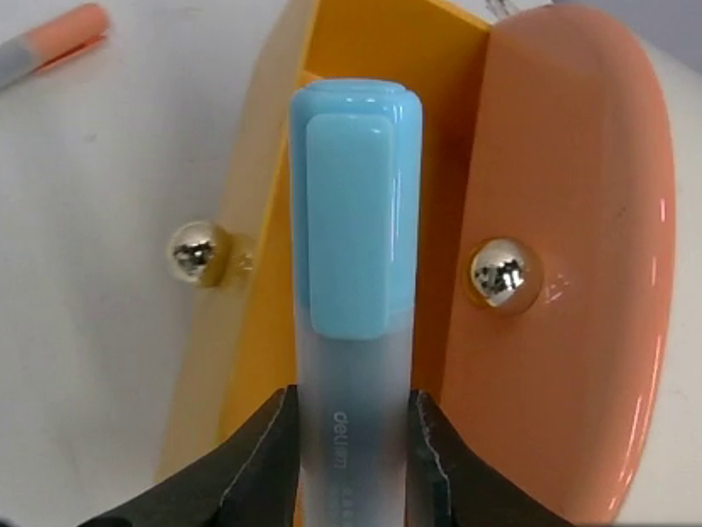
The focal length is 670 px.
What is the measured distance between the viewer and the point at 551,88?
208 mm

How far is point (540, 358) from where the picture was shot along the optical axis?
0.179 metres

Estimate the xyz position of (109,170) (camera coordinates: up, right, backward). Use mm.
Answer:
(47, -125, -356)

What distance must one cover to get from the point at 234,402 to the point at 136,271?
0.186 meters

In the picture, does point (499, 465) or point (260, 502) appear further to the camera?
point (499, 465)

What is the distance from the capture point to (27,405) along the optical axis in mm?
316

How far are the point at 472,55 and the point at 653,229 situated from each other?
0.129 m

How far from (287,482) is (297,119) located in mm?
63

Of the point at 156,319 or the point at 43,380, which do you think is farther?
the point at 156,319

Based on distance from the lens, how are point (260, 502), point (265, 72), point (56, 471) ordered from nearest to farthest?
1. point (260, 502)
2. point (265, 72)
3. point (56, 471)

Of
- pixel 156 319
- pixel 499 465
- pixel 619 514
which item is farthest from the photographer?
pixel 156 319

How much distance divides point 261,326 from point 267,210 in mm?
34

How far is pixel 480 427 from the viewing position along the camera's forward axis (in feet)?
0.627

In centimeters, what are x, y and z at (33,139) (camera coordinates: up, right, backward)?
(6.1, -15.8, -34.3)

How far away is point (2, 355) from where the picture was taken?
31.6 centimetres

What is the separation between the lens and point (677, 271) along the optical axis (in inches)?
6.02

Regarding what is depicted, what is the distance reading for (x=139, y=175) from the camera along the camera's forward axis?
0.361 meters

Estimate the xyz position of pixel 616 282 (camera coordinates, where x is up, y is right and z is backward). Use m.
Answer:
(-0.005, 0.067, -0.164)

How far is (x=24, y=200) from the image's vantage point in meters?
0.336

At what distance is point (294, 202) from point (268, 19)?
1.059ft

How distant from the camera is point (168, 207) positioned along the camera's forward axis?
1.193ft

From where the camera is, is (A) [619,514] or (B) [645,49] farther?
(B) [645,49]

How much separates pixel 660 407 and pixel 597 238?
0.048 m
